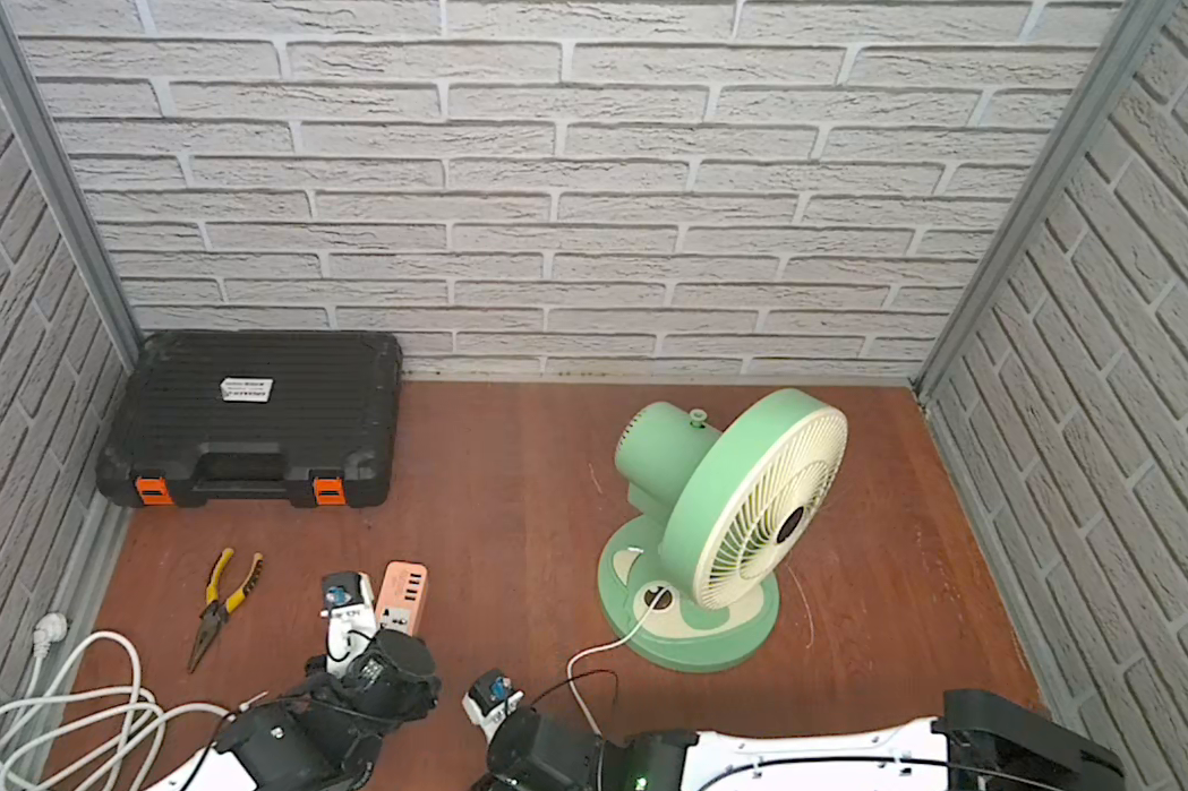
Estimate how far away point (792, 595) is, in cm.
100.3
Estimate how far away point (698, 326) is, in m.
1.199
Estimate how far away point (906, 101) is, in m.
0.939
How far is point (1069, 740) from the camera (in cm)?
47.7
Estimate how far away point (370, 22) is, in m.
0.867
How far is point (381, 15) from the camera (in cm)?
86.2
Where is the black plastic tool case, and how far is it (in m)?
(304, 414), 1.103 m
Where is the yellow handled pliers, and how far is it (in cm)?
(215, 610), 97.7 cm
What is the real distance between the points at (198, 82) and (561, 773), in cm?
82.1
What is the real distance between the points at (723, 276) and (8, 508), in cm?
93.5
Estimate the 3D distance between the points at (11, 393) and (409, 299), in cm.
50.7
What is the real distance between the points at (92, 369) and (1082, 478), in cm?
124.2
